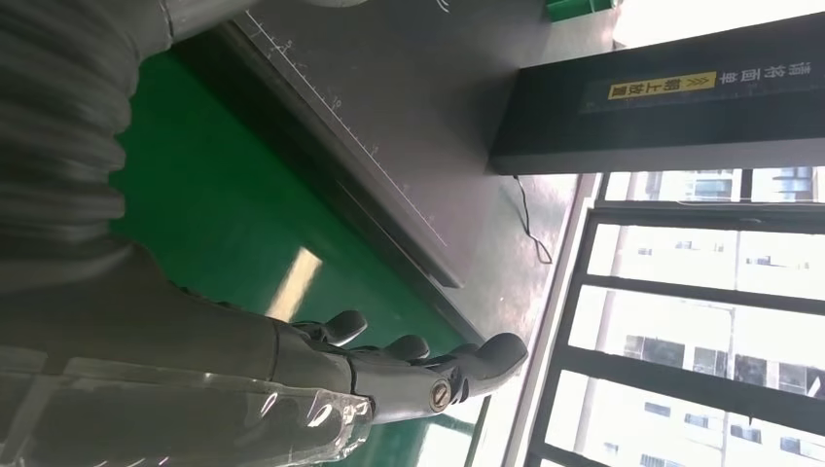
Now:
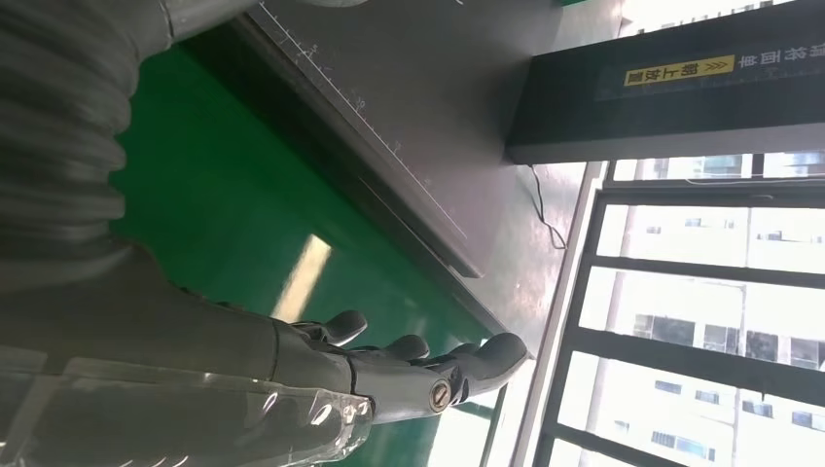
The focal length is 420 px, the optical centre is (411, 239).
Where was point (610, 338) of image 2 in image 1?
[600, 357]
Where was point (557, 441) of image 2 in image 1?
[544, 461]
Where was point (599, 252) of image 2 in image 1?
[590, 271]
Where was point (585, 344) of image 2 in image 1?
[574, 363]
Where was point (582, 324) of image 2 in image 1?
[571, 343]
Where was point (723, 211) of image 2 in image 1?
[713, 234]
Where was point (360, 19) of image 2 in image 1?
[339, 19]
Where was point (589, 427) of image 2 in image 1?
[576, 448]
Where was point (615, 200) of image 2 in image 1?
[606, 220]
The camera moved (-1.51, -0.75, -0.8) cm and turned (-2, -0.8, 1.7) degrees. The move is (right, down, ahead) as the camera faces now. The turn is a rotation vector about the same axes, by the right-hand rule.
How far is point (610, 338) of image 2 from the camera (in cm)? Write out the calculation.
In image 1: (600, 357)
Lens distortion: small
Corrected for the turn = (600, 357) rotated by (2, 0.8, -1.7) degrees = (609, 336)
Parallax in y = 336 - 338 = -2 px, too small to triangulate
Estimated depth ≈ 309.2 cm
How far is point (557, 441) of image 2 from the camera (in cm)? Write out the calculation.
In image 1: (544, 461)
Lens distortion: small
Corrected for the turn = (544, 461) rotated by (2, 0.8, -1.7) degrees = (554, 439)
Parallax in x = 554 - 557 = -3 px, too small to triangulate
Estimated depth ≈ 293.4 cm
